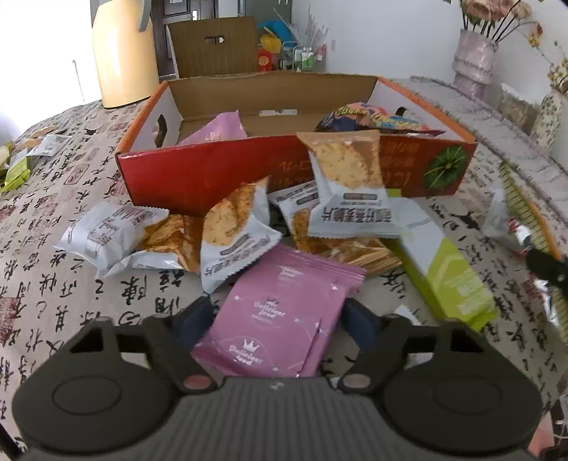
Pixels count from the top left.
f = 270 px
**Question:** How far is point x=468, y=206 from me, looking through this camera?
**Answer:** 25 centimeters

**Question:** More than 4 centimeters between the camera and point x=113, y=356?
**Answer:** yes

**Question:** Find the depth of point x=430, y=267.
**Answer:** 16 centimeters

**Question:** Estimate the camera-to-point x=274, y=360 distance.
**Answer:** 11 centimeters

